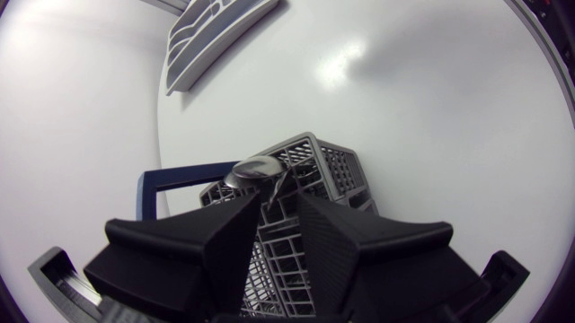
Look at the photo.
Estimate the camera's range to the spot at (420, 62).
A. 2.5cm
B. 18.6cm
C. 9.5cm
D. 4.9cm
B
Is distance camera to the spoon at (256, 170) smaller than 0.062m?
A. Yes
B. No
B
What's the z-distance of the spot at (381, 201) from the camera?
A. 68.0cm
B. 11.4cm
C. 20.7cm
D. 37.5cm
C
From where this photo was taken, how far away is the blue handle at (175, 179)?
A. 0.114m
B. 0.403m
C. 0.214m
A
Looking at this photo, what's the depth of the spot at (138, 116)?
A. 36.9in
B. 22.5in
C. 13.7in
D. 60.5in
B
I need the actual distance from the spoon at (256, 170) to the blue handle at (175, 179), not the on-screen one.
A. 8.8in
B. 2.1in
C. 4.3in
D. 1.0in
B
